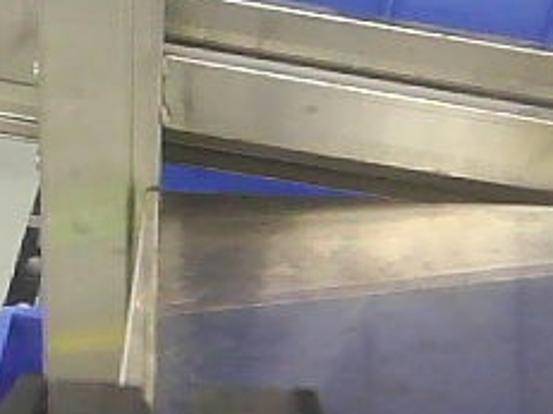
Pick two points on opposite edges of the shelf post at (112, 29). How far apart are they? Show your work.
Real size ≈ 6.1 cm
Opposite edges: (39, 29), (161, 29)
Size in pixels = 161 - 39 = 122 px
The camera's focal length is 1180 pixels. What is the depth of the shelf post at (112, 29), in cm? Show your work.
Depth = focal length · real size / size in pixels = 1180 · 6.1 / 122 = 59.0 cm
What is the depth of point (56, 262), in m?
0.626
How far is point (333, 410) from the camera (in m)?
0.396
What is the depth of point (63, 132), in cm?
60.3
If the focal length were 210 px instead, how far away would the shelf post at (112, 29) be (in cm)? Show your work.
Depth = focal length · real size / size in pixels = 210 · 6.1 / 122 = 10.5 cm
